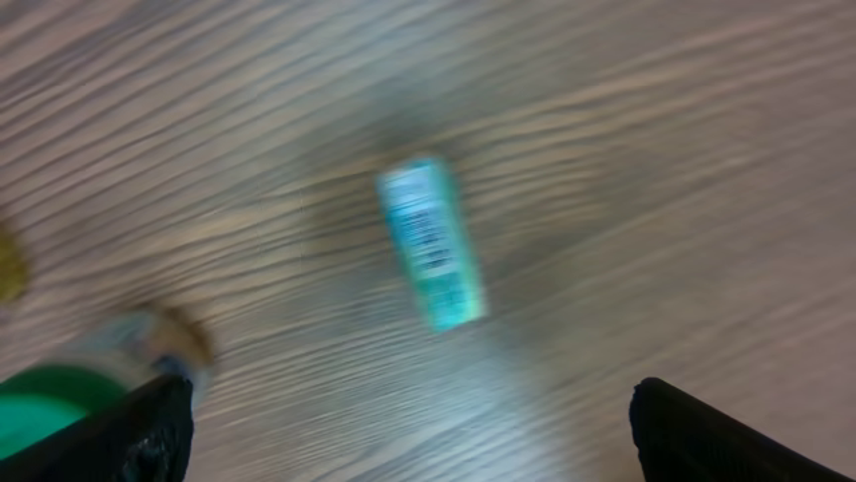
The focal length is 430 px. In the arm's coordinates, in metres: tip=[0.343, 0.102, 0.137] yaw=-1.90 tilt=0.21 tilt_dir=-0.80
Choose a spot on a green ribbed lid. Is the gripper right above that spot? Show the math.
Green ribbed lid: at (51, 395)
Spot straight below the gripper: (404, 268)
Gap right in the image ≈ -0.130 m
Gap up in the image ≈ -0.037 m
Image right, in the arm's axes = (cos(yaw), sin(yaw)) = (cos(-1.90), sin(-1.90)) = (-0.323, -0.946)
Image up, in the arm's axes = (-sin(yaw), cos(yaw)) = (0.946, -0.323)
Move = gap right · image right + gap up · image up = -0.130 · (-0.323, -0.946) + (-0.037) · (0.946, -0.323) = (0.007, 0.135) m
Target = tip + move = (0.343, 0.102) + (0.007, 0.135) = (0.350, 0.237) m
Length of the move = √(0.007² + 0.135²) = 0.135 m
Lined up (within 0.02 m)? 0.135 ≥ 0.02, so no
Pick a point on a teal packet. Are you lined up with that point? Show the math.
Teal packet: at (417, 189)
Spot straight below the gripper: (404, 268)
Gap right in the image ≈ 0.005 m
Gap up in the image ≈ 0.035 m
Image right, in the arm's axes = (cos(yaw), sin(yaw)) = (cos(-1.90), sin(-1.90)) = (-0.323, -0.946)
Image up, in the arm's axes = (-sin(yaw), cos(yaw)) = (0.946, -0.323)
Move = gap right · image right + gap up · image up = 0.005 · (-0.323, -0.946) + 0.035 · (0.946, -0.323) = (0.031, -0.016) m
Target = tip + move = (0.343, 0.102) + (0.031, -0.016) = (0.374, 0.086) m
Length of the move = √(0.031² + (-0.016)²) = 0.035 m
Lined up (within 0.02 m)? 0.035 ≥ 0.02, so no
